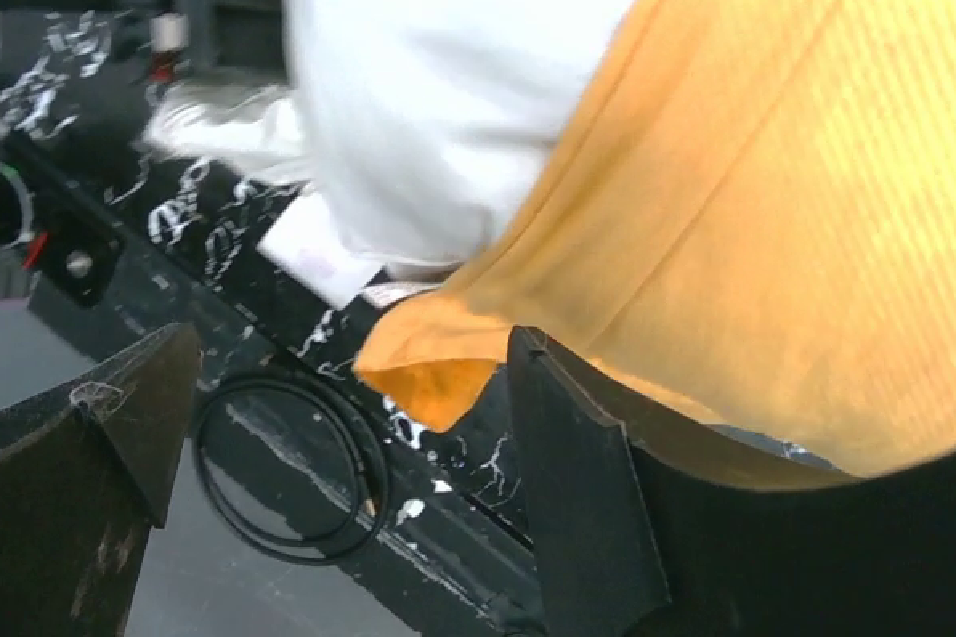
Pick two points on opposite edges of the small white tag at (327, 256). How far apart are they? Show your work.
Physical size ~ 5.0 cm
Opposite edges: (281, 216), (363, 288)
Size in pixels = sqrt((363 - 281)**2 + (288 - 216)**2) = 109 px
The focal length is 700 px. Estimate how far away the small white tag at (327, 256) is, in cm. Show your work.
Distance from the camera = focal length * physical size / size in pixels = 700 * 5.0 / 109 = 32.1 cm
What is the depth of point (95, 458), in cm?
9.5
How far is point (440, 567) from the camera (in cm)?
48.6
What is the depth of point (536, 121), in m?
0.164
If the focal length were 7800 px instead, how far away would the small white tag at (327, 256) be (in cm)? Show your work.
Distance from the camera = focal length * physical size / size in pixels = 7800 * 5.0 / 109 = 357.8 cm
